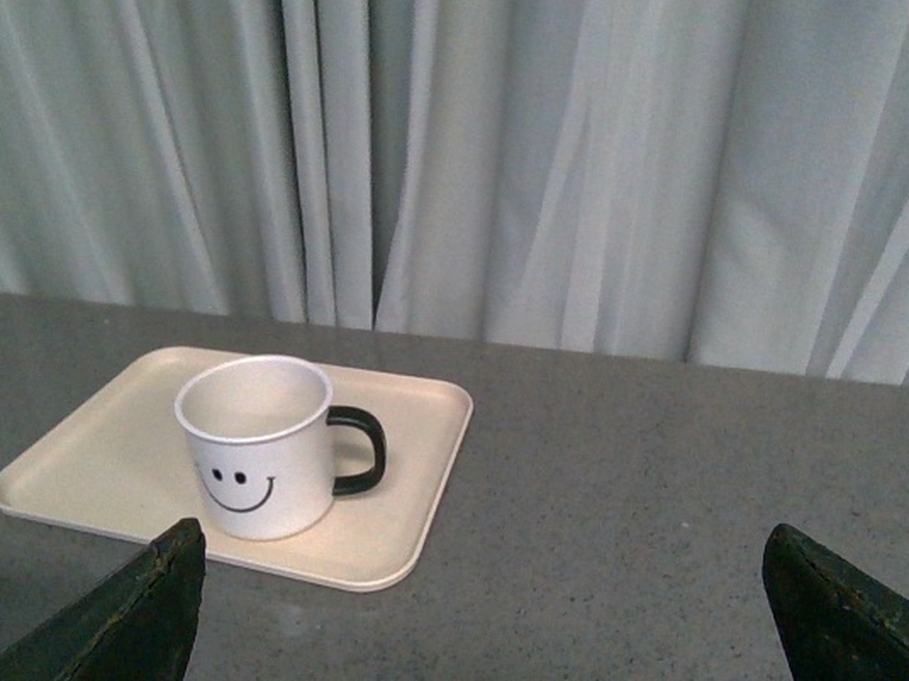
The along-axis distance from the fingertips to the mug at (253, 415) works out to 32 cm.
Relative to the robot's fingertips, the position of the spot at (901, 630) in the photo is lower.
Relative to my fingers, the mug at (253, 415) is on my left.
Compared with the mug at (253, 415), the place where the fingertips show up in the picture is lower.
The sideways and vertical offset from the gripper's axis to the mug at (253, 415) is 13 cm left and 18 cm down.
